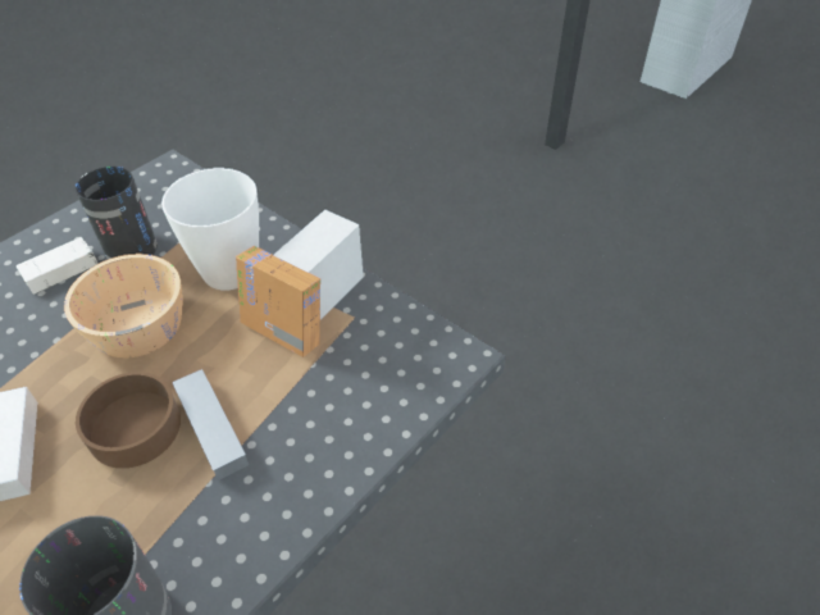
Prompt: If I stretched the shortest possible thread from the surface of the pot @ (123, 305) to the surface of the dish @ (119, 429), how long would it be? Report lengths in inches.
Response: 1.3

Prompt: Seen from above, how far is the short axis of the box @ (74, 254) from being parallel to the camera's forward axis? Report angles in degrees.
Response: 39

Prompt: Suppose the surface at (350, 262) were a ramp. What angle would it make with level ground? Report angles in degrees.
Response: 90

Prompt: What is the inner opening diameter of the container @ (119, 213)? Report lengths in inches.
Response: 2.2

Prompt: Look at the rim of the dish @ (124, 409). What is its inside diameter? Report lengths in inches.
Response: 2.9

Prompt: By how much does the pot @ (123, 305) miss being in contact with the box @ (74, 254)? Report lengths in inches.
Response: 2.3

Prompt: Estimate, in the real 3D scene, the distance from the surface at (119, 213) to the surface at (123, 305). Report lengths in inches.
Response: 3.7

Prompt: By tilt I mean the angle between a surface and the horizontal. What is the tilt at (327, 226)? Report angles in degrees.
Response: 0

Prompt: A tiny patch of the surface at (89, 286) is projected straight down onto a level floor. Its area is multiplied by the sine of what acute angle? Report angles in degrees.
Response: 9

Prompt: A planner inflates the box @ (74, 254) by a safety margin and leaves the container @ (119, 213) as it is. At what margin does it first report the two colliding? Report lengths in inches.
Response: 0.4

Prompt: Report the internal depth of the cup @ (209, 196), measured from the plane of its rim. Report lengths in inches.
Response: 3.9

